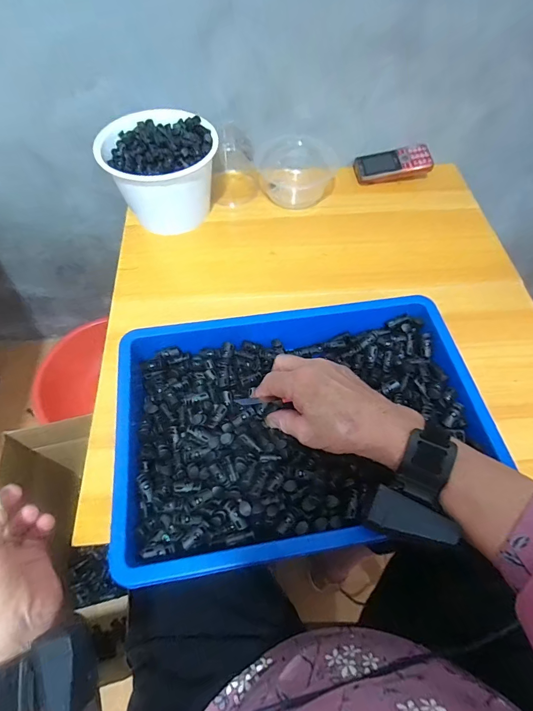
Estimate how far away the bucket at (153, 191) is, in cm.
57.4
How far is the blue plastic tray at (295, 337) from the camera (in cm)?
40.2
